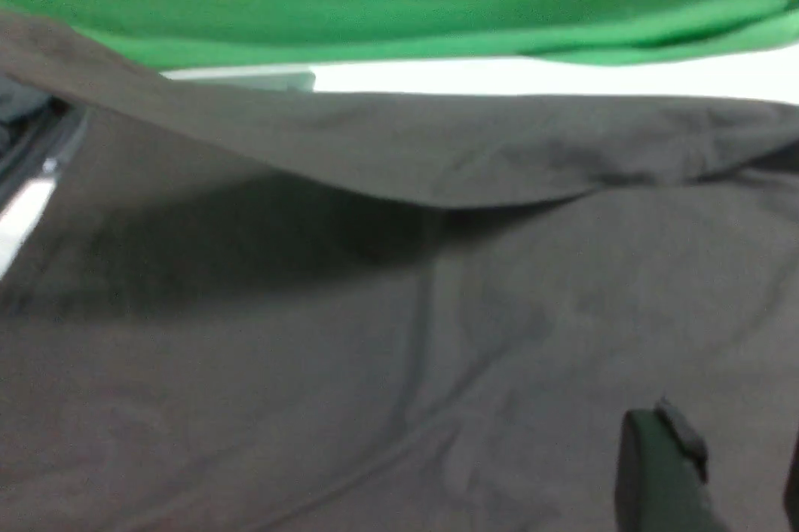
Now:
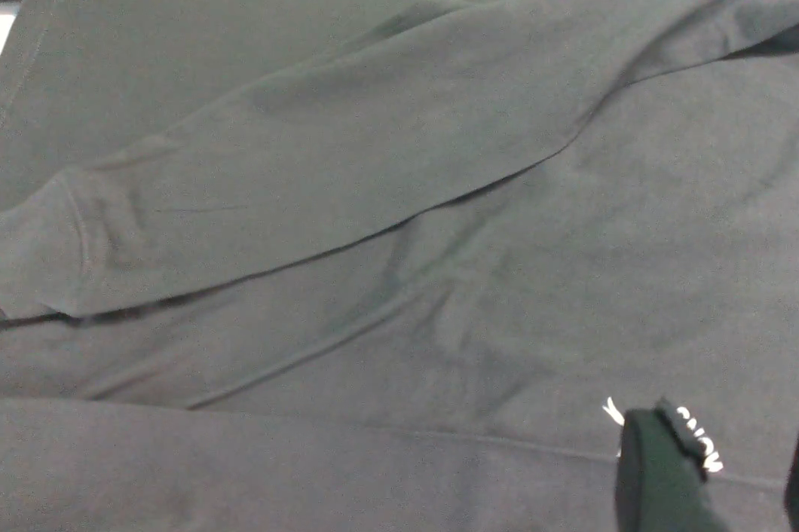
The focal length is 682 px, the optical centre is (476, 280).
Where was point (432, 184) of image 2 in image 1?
[438, 327]
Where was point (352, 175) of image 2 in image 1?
[363, 320]
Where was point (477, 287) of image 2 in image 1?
[483, 427]
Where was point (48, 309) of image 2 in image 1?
[69, 456]
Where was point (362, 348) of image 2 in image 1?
[371, 491]
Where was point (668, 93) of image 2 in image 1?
[657, 239]
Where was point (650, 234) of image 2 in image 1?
[647, 373]
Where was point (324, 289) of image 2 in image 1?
[335, 432]
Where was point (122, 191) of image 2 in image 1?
[147, 340]
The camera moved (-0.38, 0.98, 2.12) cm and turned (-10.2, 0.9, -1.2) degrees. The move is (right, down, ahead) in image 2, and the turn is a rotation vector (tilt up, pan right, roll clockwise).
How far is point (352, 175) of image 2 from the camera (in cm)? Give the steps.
In image 1: (363, 320)
Lens distortion: small
Without the rotation = (363, 320) rotated by (10.2, -0.9, 1.2) degrees = (352, 196)
Parallax in y = 196 - 175 = 21 px
Pixels from centre = 196 - 280 = -84 px
Depth = (focal length × move down - pixels from centre × move ahead) / parallax = (682 × 0.98 - (-84) × 2.12) / 21 = (668.36 - (-178.08)) / 21 = 846.44 / 21 = 40.3 cm
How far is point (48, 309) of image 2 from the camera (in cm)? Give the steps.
In image 1: (69, 456)
Lens distortion: small
Without the rotation = (69, 456) rotated by (10.2, -0.9, 1.2) degrees = (64, 324)
Parallax in x = 64 - 48 = 16 px
Pixels from centre = 64 - 476 = -412 px
Depth = (focal length × move right - pixels from centre × move ahead) / parallax = (682 × (-0.38) - (-412) × 2.12) / 16 = (-259.16 - (-873.44)) / 16 = 614.28 / 16 = 38.4 cm
